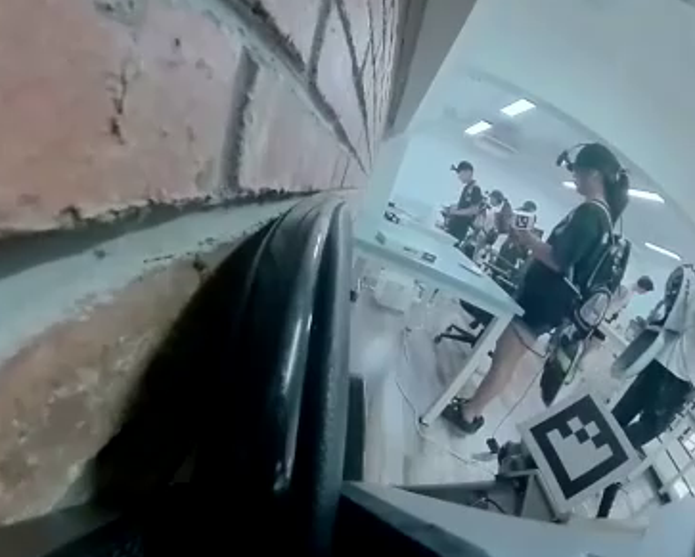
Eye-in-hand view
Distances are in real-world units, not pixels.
Calculate the distance from pixel (x=443, y=343) to pixel (x=364, y=286). Say it as you would aloud.
Answer: Ninety-eight centimetres.
Which sits closer to the camera, pixel (x=364, y=286) or pixel (x=443, y=343), in this frame?
Answer: Pixel (x=443, y=343).
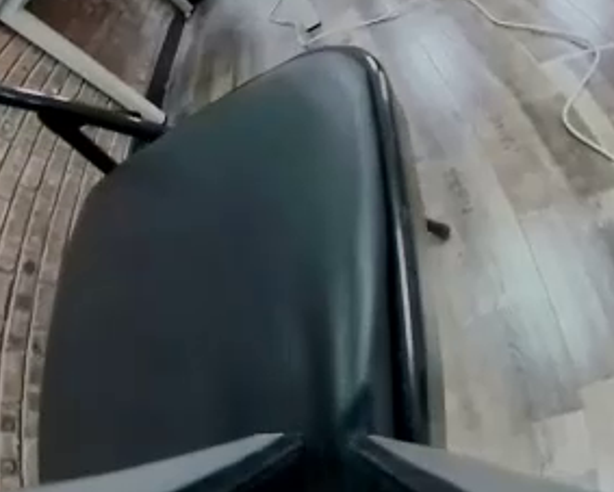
Calculate the distance from pixel (x=163, y=63) to pixel (x=64, y=295). Say it as you would aloud.
Answer: One hundred fifty-eight centimetres.
Which sits closer to the camera, pixel (x=395, y=319) or pixel (x=163, y=63), in this frame?
Answer: Pixel (x=395, y=319).
